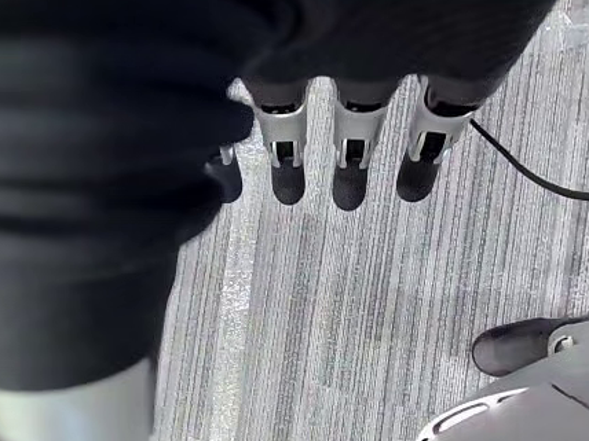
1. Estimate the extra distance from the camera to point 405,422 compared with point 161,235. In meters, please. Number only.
0.479
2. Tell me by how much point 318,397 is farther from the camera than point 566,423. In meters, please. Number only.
0.442
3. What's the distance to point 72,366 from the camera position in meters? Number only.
0.057
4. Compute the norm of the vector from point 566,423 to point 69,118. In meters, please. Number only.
0.178
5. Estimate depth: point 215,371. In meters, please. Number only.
0.664
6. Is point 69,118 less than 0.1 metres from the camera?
yes
